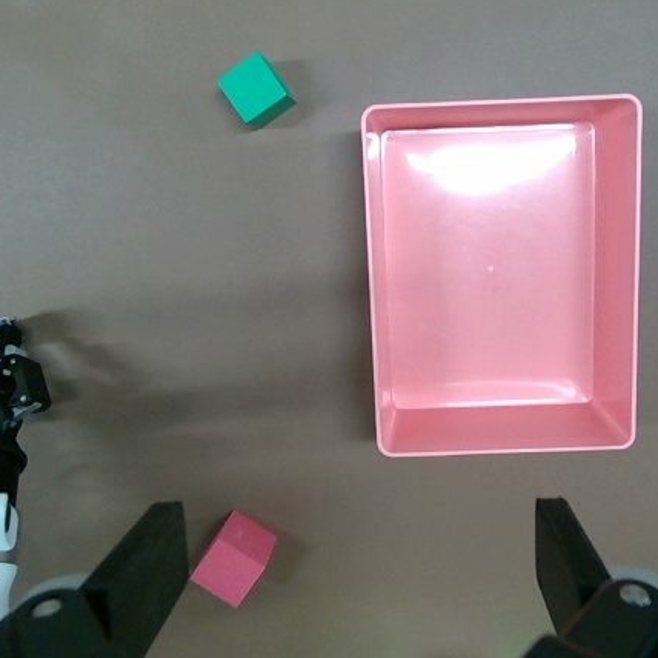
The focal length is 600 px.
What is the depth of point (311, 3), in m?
0.587
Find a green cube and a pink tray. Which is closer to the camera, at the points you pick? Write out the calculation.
Green cube: at (251, 85), depth ≈ 55.5 cm
Pink tray: at (505, 203), depth ≈ 61.7 cm
Comparison: 55.5 < 61.7
Closer to the camera: green cube
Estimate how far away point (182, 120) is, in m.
0.610
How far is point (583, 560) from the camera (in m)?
0.117
